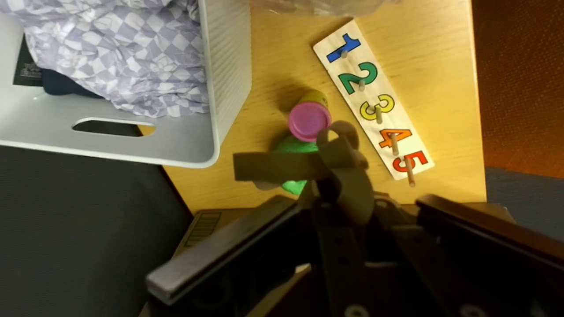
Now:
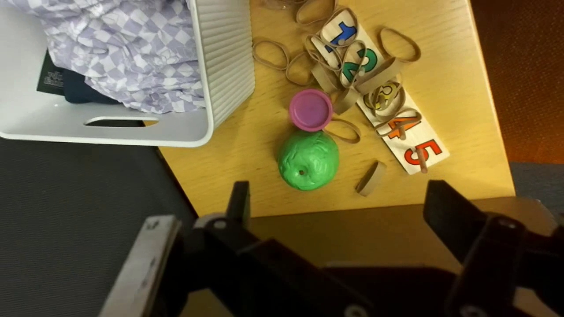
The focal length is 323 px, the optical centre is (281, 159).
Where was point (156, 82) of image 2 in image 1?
[151, 87]
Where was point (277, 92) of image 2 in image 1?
[273, 94]
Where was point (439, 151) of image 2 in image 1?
[425, 161]
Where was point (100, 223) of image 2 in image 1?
[90, 220]
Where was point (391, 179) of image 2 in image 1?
[376, 181]
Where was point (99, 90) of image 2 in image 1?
[86, 88]
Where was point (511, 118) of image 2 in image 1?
[491, 126]
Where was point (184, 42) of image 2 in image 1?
[183, 47]
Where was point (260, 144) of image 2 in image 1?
[252, 142]
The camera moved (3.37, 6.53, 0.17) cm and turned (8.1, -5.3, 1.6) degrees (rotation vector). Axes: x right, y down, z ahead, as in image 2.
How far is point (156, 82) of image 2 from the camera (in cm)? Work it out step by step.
Match in image 1: (151, 87)
Lens distortion: small
Corrected for the turn = (151, 87) rotated by (-8.1, 5.3, -1.6) degrees = (186, 138)
Parallax in y = 138 - 82 = 56 px
Pixels from centre = 138 - 159 = -21 px
Depth = (focal length * move down - pixels from centre * move ahead) / parallax = (323 * 6.53 - (-21) * 0.17) / 56 = (2109.19 - (-3.57)) / 56 = 2112.76 / 56 = 37.7 cm
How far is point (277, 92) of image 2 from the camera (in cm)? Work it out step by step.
Match in image 1: (273, 94)
Lens distortion: small
Corrected for the turn = (273, 94) rotated by (-8.1, 5.3, -1.6) degrees = (302, 140)
Parallax in y = 140 - 92 = 48 px
Pixels from centre = 140 - 159 = -19 px
Depth = (focal length * move down - pixels from centre * move ahead) / parallax = (323 * 6.53 - (-19) * 0.17) / 48 = (2109.19 - (-3.23)) / 48 = 2112.42 / 48 = 44.0 cm
